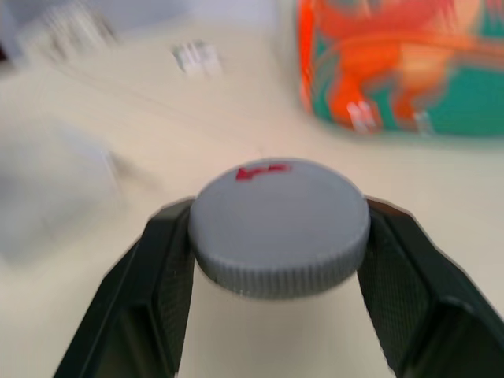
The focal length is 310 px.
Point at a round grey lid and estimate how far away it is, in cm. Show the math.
Position in the image: (279, 226)
Edges: (189, 229), (368, 229)
Size in the image = 368 − 189 = 179 px
Physical size ≈ 4.4 cm
Depth = focal length × physical size ÷ size in the image = 310 × 4.4 ÷ 179 = 7.6 cm
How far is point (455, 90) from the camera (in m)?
0.250
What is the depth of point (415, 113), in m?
0.267
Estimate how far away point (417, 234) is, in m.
0.068
